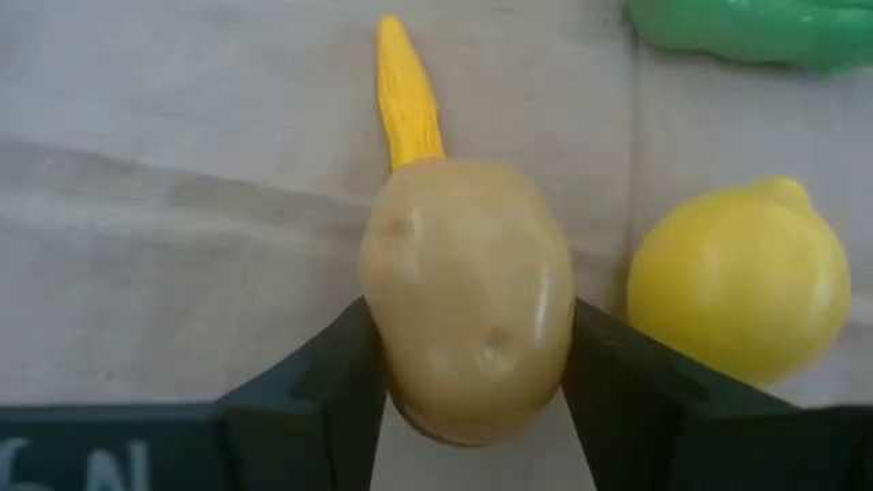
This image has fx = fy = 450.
Does `assert z(the small yellow corn cob near (411, 98)) >= z(the potato near (467, 292))` pass, with z the distance along the camera's optical axis?
yes
In standard pixel coordinates, does the potato near (467, 292) have a larger x-coordinate than the lemon near (737, 278)?
no
Which direction, right or left as seen by the camera, moves the lemon near (737, 278) horizontally farther from the potato near (467, 292)?
right
